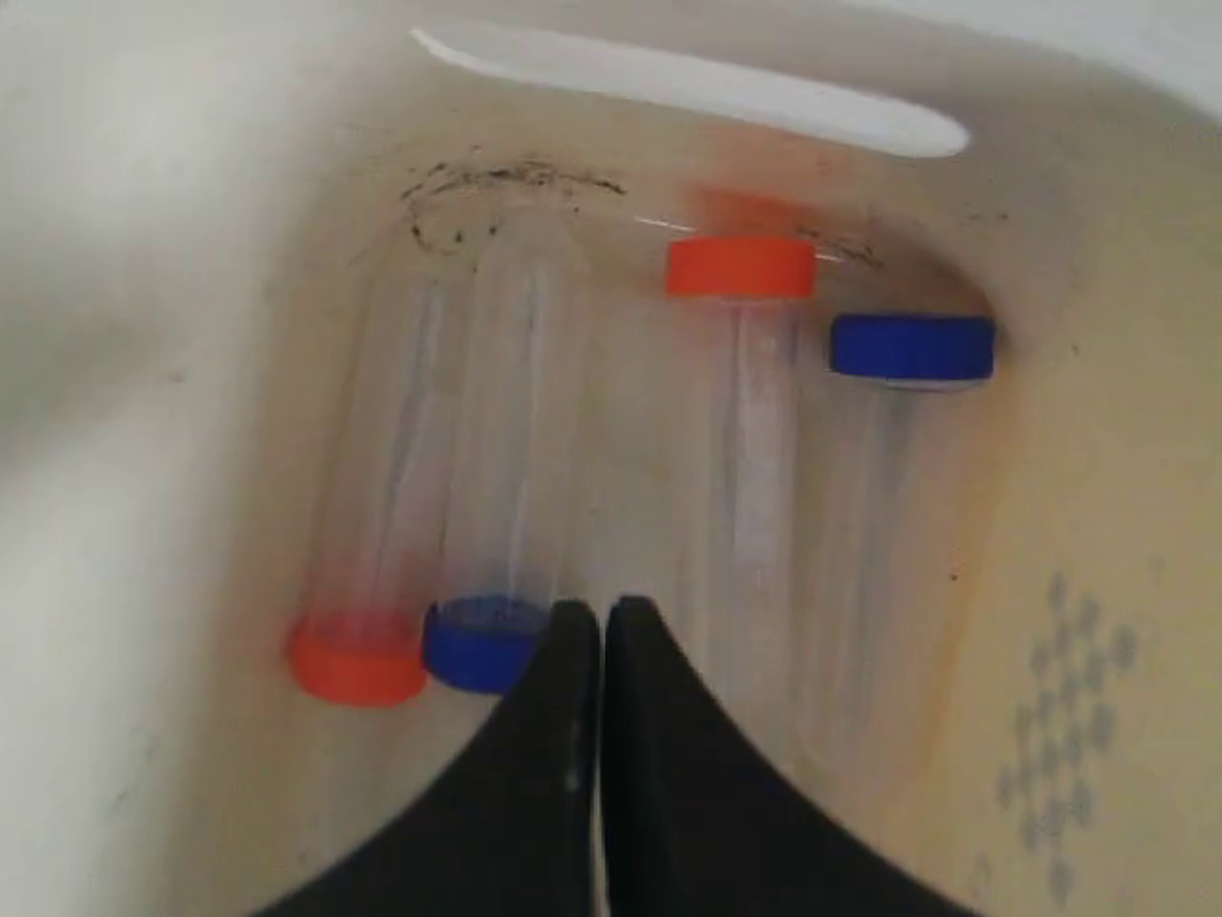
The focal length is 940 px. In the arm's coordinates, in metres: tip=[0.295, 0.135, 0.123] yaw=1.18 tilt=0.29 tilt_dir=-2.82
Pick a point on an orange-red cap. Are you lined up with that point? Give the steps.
Orange-red cap: pixel (707, 266)
Going straight down, the gripper lands at: (691, 474)
Gap right in the image ≈ 0.003 m
Gap up in the image ≈ 0.054 m
Image right, in the arm's axes = (cos(yaw), sin(yaw)) = (cos(1.18), sin(1.18)) = (0.381, 0.925)
Image up, in the arm's axes = (-sin(yaw), cos(yaw)) = (-0.925, 0.381)
Move = gap right × image right + gap up × image up = 0.003 × (0.381, 0.925) + 0.054 × (-0.925, 0.381) = (-0.049, 0.023) m
New position = tip + move = (0.295, 0.135) + (-0.049, 0.023) = (0.246, 0.158) m
Length of the move = √((-0.049)² + 0.023²) = 0.054 m
Lined up (within 0.02 m)? 0.054 ≥ 0.02, so no
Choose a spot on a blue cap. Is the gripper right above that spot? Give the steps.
Blue cap: pixel (482, 639)
Going straight down, the gripper lands at: (691, 474)
Gap right in the image ≈ -0.054 m
Gap up in the image ≈ -0.046 m
Image right, in the arm's axes = (cos(yaw), sin(yaw)) = (cos(1.18), sin(1.18)) = (0.381, 0.925)
Image up, in the arm's axes = (-sin(yaw), cos(yaw)) = (-0.925, 0.381)
Move = gap right × image right + gap up × image up = -0.054 × (0.381, 0.925) + (-0.046) × (-0.925, 0.381) = (0.022, -0.067) m
New position = tip + move = (0.295, 0.135) + (0.022, -0.067) = (0.317, 0.068) m
Length of the move = √(0.022² + (-0.067)²) = 0.071 m
Lined up (within 0.02 m)? 0.071 ≥ 0.02, so no
